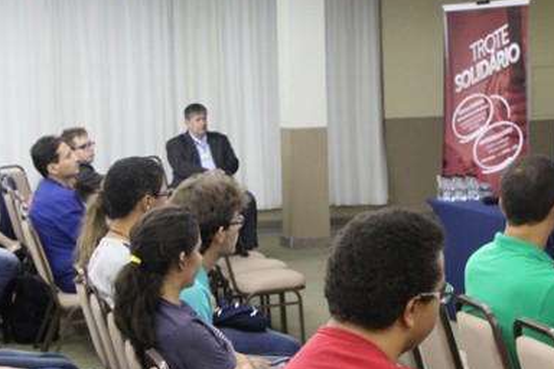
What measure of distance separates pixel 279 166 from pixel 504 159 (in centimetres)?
355

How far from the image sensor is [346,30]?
10.8 metres

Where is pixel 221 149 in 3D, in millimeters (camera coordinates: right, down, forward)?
(-492, -311, 9540)

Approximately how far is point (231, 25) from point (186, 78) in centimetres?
68

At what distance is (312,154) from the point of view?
984 cm

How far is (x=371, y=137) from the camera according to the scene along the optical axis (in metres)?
11.0

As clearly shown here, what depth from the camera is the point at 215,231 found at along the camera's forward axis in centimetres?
382

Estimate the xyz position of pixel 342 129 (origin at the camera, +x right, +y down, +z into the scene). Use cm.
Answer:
(66, -56, 1090)

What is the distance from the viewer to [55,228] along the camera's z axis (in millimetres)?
5910

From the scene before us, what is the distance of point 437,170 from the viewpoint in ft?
36.8

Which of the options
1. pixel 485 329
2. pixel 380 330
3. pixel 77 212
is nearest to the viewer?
pixel 380 330

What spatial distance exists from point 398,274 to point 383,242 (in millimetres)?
69

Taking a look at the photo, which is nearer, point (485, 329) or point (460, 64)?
point (485, 329)

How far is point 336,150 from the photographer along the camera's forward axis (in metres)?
10.9

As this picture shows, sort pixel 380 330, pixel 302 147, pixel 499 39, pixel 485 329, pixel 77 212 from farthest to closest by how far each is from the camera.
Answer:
pixel 302 147, pixel 499 39, pixel 77 212, pixel 485 329, pixel 380 330

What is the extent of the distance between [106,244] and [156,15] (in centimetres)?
649

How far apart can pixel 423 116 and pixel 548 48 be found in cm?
155

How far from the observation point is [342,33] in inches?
426

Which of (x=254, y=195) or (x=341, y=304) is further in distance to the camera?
(x=254, y=195)

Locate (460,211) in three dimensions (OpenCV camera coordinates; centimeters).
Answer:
(111, 16, 647)

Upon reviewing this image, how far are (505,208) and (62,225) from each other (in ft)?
10.4

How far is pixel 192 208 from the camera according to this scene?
3788 millimetres

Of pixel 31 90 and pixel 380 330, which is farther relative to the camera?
pixel 31 90
